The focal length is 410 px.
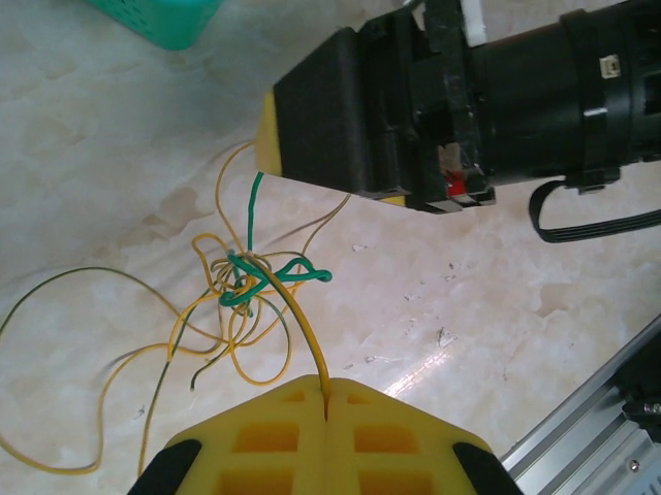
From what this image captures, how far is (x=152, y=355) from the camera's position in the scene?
0.832ft

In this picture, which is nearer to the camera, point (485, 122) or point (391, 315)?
point (485, 122)

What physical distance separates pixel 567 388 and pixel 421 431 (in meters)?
0.33

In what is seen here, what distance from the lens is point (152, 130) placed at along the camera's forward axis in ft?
0.89

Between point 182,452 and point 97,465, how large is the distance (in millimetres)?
229

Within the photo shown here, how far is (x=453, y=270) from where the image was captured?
320 millimetres

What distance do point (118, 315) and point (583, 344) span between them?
364 mm

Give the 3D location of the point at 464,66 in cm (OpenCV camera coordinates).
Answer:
(4.4, -5.7, 12.5)

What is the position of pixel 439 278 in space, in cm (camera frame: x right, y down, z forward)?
(9.0, 2.2, 31.5)

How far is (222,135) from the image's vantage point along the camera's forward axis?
285 mm

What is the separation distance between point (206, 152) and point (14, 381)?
0.591 ft

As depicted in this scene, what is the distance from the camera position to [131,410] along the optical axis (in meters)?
0.25

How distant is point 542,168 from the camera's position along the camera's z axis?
143 millimetres

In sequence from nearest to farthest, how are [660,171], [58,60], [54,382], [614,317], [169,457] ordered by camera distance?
1. [169,457]
2. [54,382]
3. [58,60]
4. [614,317]
5. [660,171]

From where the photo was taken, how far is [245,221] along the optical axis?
28.1 centimetres

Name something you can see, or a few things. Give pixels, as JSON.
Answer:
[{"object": "yellow cable", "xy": [310, 340]}, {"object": "short green cable", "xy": [292, 276]}]

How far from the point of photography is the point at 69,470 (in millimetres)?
233

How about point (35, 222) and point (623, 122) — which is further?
point (35, 222)
